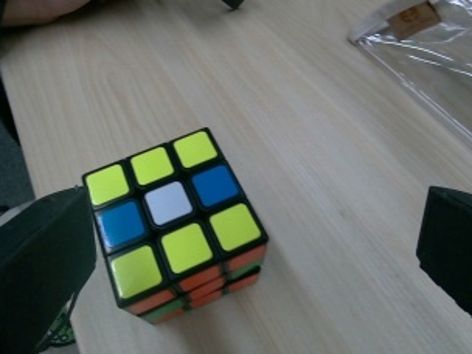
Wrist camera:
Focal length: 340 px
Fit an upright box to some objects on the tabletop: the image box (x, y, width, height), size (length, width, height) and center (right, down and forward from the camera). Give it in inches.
1. rubik's cube: [84, 129, 185, 194], [2.2, 2.2, 2.2], [-0.9, 1.0, 5.9] in

